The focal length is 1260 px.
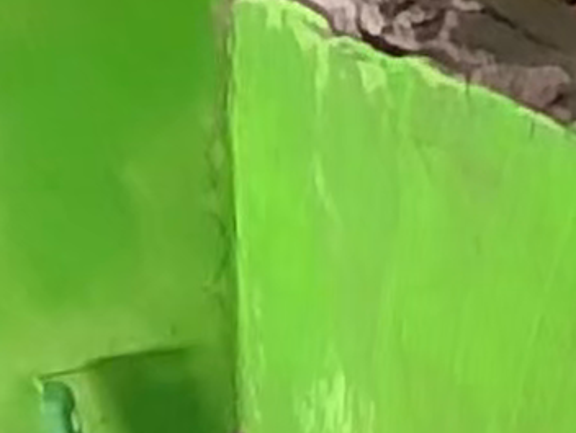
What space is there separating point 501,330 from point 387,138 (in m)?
0.12

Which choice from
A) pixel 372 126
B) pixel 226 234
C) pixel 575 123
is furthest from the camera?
pixel 226 234

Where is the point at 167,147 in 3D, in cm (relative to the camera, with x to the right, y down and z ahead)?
(-6.8, -3.9, 72.7)

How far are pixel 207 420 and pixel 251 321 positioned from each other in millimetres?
112

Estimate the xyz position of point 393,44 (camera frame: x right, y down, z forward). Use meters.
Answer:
(0.051, -0.083, 0.612)

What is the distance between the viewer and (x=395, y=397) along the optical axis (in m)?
0.78

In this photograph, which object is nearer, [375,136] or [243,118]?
[375,136]

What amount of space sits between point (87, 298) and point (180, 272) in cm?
6.0

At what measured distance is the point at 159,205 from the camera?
0.76 metres

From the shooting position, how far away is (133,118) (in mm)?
701

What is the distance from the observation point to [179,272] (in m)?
0.81

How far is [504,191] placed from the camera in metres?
0.60

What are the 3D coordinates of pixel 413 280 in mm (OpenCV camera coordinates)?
(69, 35, 693)

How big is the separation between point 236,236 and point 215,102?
11.5 cm

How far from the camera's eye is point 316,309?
790 mm

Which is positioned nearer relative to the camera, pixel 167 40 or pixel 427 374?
pixel 167 40

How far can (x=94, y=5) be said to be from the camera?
64.0 cm

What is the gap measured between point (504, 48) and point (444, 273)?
0.14 meters

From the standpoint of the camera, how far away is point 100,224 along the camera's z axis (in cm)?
74.8

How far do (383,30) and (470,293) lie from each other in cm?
15.0

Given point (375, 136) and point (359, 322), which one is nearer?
point (375, 136)

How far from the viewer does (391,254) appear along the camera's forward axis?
2.282 ft

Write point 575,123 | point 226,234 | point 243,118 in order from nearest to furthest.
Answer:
point 575,123
point 243,118
point 226,234
